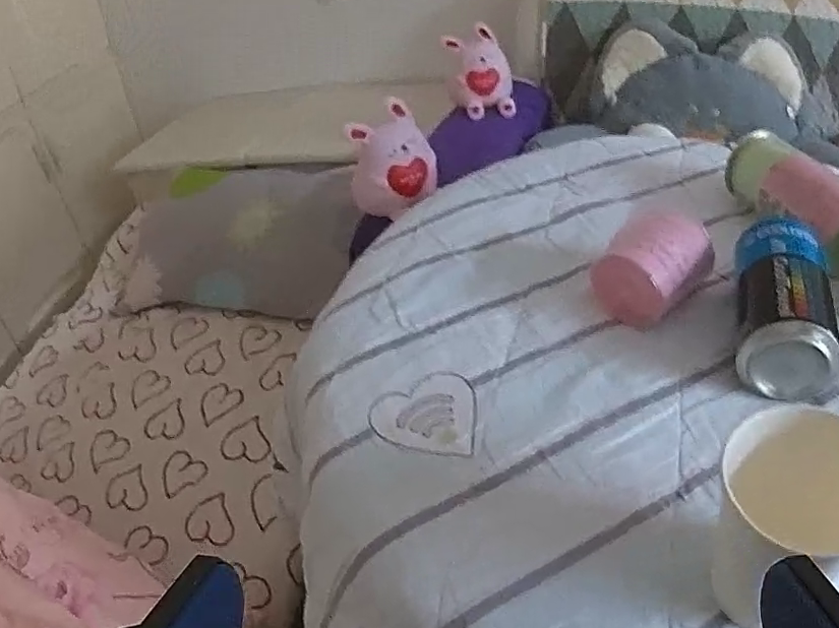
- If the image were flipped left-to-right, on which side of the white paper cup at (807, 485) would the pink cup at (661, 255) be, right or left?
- Right.
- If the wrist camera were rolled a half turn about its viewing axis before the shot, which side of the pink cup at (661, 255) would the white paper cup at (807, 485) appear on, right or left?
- Left.
